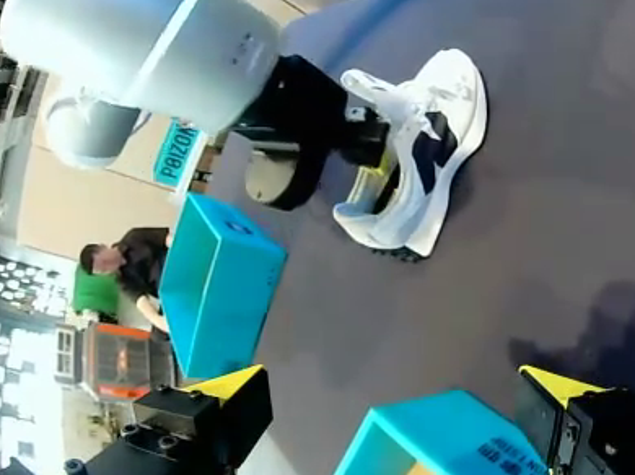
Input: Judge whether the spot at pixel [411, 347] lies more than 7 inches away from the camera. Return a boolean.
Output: true
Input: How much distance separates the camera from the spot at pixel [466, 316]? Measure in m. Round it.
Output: 0.35 metres
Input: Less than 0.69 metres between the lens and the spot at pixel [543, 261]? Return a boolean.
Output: true
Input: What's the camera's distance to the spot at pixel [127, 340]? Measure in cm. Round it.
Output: 337 centimetres
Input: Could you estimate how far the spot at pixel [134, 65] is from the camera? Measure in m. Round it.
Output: 0.16 metres
